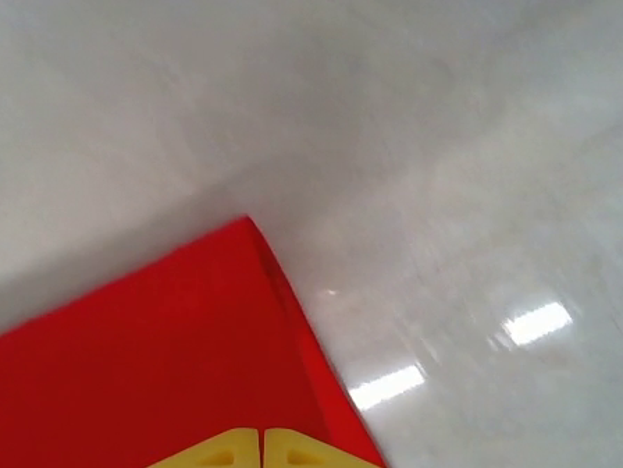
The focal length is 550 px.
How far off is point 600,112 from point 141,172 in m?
0.106

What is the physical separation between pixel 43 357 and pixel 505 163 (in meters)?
0.126

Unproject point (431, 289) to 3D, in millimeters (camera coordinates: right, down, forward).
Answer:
(30, 14, 139)

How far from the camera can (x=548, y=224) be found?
136mm

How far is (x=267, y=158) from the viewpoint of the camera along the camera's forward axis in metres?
0.129

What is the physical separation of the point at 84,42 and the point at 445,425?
13.3cm

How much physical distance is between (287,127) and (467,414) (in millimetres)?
89

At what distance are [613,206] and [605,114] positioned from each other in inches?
0.85

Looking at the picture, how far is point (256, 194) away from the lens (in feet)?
0.432

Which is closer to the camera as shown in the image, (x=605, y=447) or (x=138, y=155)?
(x=138, y=155)

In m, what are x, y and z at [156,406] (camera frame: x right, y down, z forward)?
(-0.040, 0.045, 0.137)

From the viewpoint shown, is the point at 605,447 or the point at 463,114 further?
the point at 605,447

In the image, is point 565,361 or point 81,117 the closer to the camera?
point 81,117

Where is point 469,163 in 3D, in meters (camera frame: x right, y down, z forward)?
(0.036, -0.016, 0.131)

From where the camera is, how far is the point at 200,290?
13.3 cm

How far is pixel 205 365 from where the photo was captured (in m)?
0.136

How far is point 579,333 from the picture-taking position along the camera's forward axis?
14.4 centimetres

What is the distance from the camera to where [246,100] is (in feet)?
0.412

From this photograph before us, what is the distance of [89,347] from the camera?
136 mm

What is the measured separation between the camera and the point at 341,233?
0.442 ft
